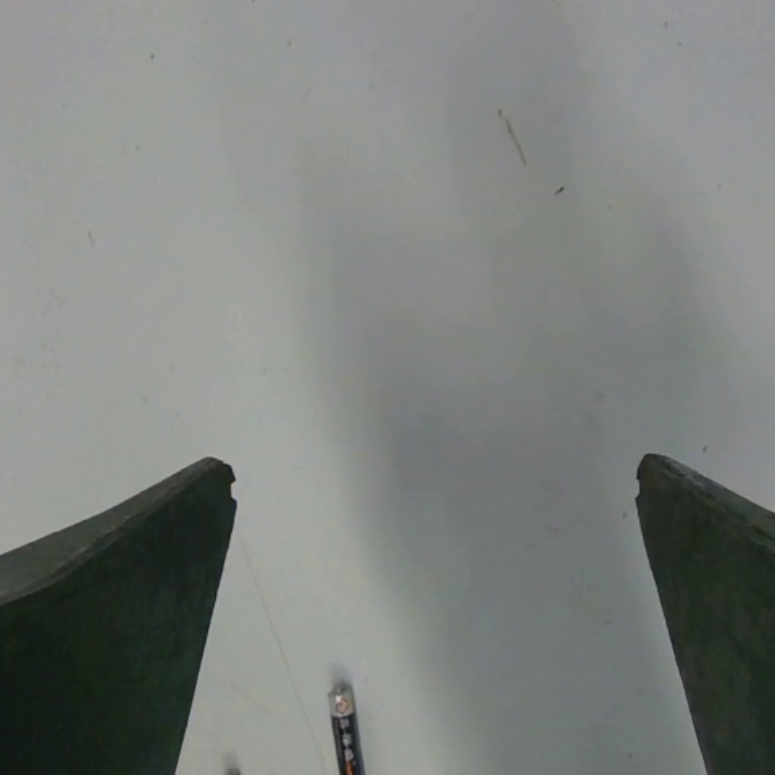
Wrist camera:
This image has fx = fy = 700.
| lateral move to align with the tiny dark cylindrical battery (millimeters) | 39 left |
